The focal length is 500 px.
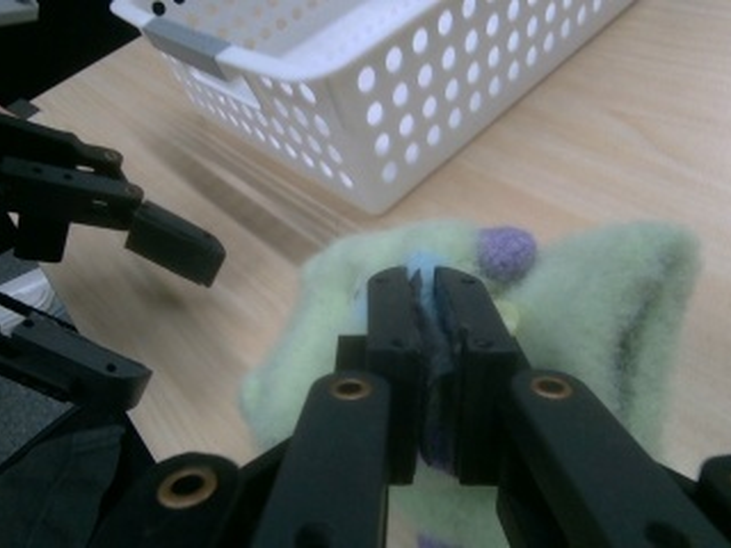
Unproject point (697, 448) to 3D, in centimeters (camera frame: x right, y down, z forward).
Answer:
(9.8, 5.1, 14.3)

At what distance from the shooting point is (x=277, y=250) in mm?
244

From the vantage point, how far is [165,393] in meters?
0.208

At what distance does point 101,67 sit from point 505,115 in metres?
0.382

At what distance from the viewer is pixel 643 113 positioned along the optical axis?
0.238 metres

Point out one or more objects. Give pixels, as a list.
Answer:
- cloth [601,309]

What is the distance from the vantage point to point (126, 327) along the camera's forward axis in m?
0.239

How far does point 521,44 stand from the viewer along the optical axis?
0.790 feet

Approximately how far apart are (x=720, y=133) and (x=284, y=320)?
211 millimetres

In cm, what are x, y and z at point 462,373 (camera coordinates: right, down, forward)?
(1.5, 1.5, 7.6)

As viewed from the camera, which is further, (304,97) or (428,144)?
(428,144)

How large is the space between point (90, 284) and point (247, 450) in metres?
0.147

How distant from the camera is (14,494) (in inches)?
11.43

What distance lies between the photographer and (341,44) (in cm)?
36.1

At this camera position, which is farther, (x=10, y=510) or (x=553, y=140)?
(x=10, y=510)

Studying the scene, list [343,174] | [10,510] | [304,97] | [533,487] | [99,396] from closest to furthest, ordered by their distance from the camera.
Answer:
1. [533,487]
2. [99,396]
3. [304,97]
4. [343,174]
5. [10,510]

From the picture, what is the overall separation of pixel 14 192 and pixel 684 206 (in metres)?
0.260

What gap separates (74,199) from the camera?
19.6 cm
